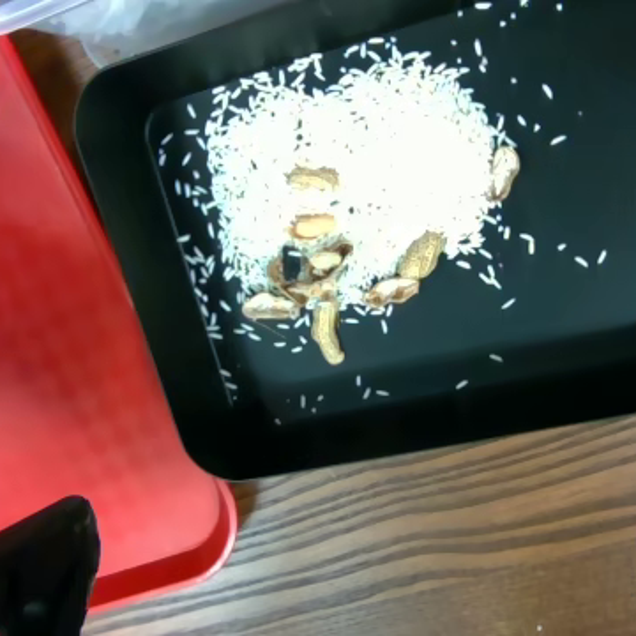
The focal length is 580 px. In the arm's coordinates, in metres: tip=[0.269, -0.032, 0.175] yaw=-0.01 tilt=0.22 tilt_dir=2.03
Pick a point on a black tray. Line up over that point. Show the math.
Black tray: pixel (589, 336)
Where the gripper would land: (411, 302)
Gap right in the image ~ 0.083 m
Gap up in the image ~ -0.013 m
Image right, in the arm's axes = (cos(yaw), sin(yaw)) = (cos(-0.01), sin(-0.01)) = (1.000, -0.010)
Image up, in the arm's axes = (-sin(yaw), cos(yaw)) = (0.010, 1.000)
Move = gap right * image right + gap up * image up = 0.083 * (1.000, -0.010) + (-0.013) * (0.010, 1.000) = (0.083, -0.014) m
Target = tip + move = (0.269, -0.032) + (0.083, -0.014) = (0.352, -0.046) m
Distance to move = sqrt(0.083**2 + (-0.014)**2) = 0.084 m
Lined up before the move (within 0.02 m)? 0.084 >= 0.02, so no
